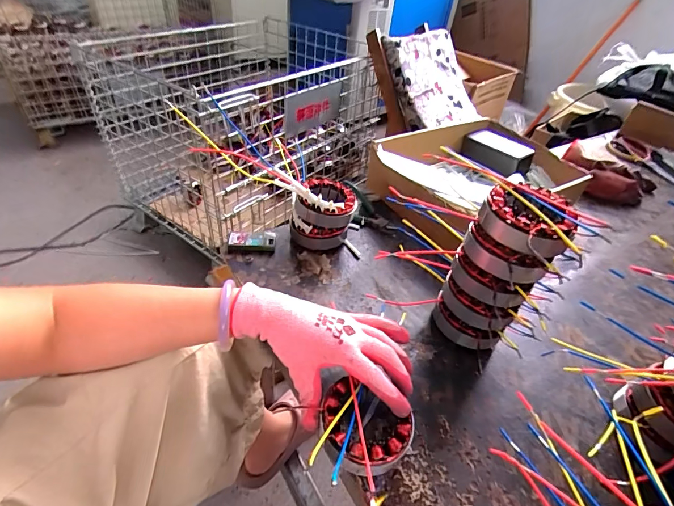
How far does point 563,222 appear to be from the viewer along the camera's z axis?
0.342m

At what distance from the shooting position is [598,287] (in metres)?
0.575

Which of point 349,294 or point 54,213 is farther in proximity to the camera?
point 54,213

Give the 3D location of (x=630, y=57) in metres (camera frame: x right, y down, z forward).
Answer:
(1.027, -0.687, 1.316)

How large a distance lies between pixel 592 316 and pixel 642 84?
91.4 centimetres

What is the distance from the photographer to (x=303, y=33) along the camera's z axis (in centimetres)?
152.2

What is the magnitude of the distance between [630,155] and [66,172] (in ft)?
6.849

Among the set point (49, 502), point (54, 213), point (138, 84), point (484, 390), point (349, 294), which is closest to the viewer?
point (49, 502)

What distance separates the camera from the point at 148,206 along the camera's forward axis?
1319 mm

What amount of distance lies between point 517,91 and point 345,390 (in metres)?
1.858

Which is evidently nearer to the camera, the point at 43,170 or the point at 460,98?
the point at 460,98

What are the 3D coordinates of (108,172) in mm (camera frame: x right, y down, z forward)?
(-993, -348, 1629)

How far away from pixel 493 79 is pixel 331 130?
0.696 meters

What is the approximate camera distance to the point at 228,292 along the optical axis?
366 mm

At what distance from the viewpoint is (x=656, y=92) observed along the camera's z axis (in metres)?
0.977

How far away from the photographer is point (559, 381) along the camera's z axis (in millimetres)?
438

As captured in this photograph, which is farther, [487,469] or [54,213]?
[54,213]

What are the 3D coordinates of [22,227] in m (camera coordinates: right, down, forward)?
(-1.229, -0.099, 1.470)

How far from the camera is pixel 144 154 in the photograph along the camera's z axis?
1252 mm

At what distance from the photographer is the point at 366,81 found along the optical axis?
125.8cm

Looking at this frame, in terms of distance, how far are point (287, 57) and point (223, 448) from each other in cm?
160.8

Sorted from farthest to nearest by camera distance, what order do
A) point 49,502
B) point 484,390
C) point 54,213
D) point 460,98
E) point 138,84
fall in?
point 54,213 → point 460,98 → point 138,84 → point 484,390 → point 49,502

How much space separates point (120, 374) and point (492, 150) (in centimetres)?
67.7
